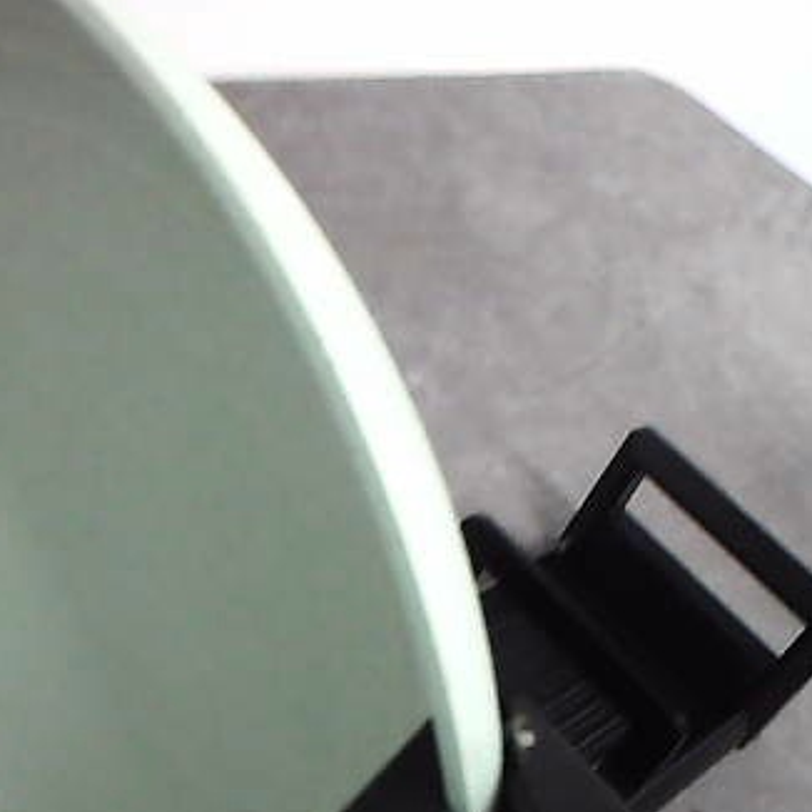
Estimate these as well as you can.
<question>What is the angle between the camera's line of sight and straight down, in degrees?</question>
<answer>54</answer>
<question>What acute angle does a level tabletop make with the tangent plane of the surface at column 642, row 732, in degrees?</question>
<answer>86</answer>
